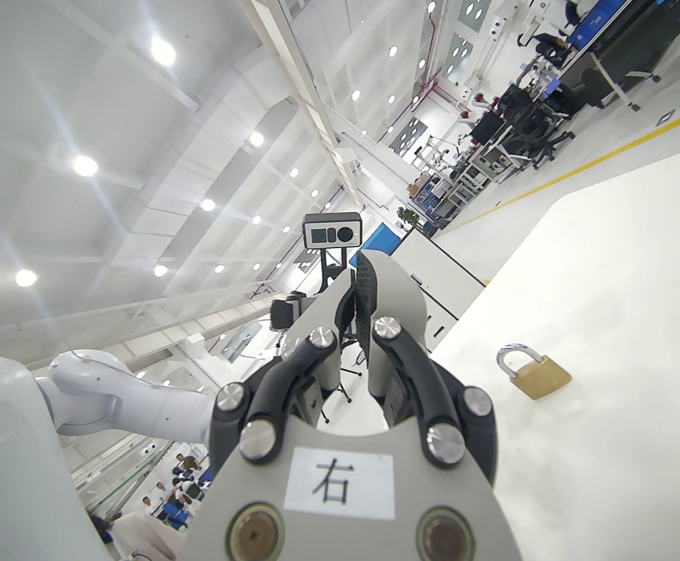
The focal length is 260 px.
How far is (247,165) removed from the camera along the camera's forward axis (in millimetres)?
3874

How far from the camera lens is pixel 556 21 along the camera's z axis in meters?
2.679

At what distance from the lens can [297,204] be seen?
5.500 meters

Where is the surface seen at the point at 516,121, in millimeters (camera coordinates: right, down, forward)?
(2492, -2194, 3668)

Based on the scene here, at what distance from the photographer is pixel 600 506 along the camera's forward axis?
5.54 inches

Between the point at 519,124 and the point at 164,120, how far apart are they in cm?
461.1

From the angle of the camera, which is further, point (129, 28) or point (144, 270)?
point (144, 270)

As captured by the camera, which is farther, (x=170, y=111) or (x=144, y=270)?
(x=144, y=270)

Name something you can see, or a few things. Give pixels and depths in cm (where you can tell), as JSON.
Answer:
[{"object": "silver shackle", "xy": [510, 354]}, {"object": "padlock", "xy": [535, 374], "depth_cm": 23.9}]

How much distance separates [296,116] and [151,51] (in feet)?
7.764

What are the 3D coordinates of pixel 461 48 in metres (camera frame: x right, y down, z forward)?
(2.482, -4.830, 5.301)

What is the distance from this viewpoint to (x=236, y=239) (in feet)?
15.463

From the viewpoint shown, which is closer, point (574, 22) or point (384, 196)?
point (574, 22)

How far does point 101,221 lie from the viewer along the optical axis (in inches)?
103.80

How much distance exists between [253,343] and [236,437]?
6627mm

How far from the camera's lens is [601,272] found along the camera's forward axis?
280 millimetres

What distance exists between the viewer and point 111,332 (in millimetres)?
3655

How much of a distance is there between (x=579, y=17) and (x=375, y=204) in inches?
171.11
